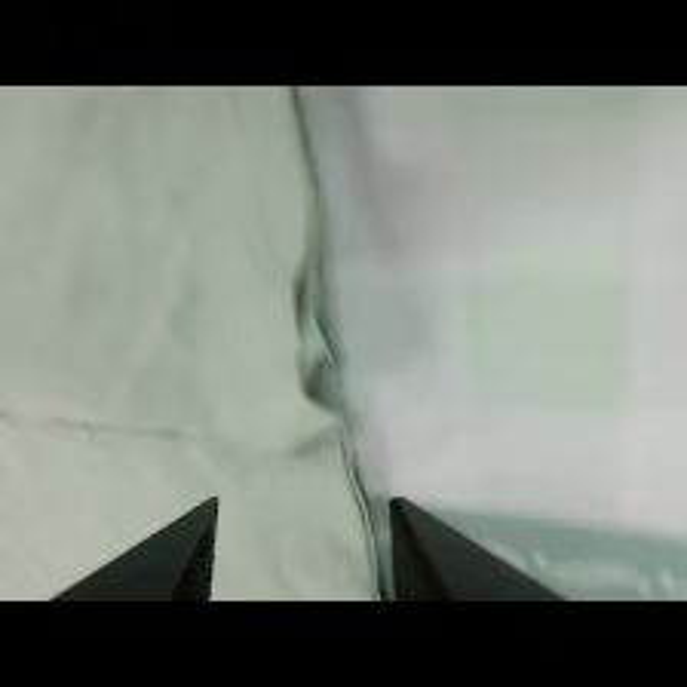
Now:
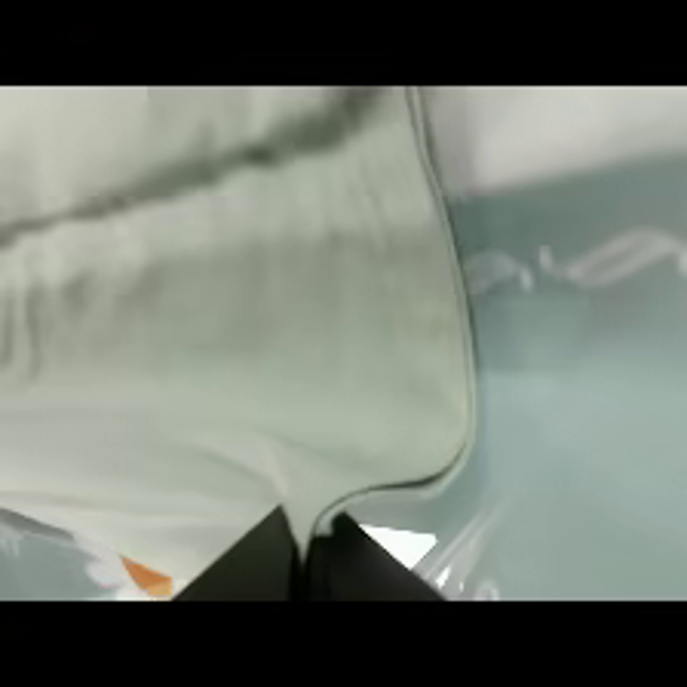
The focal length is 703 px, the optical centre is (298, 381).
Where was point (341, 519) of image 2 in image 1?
on the gripper
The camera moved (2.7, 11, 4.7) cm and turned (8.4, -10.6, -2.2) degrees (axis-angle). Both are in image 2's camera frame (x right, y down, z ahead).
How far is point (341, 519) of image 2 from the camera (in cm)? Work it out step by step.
Same point in image 1: it moves with the camera, so can't triangulate
Estimated depth ≈ 17.6 cm
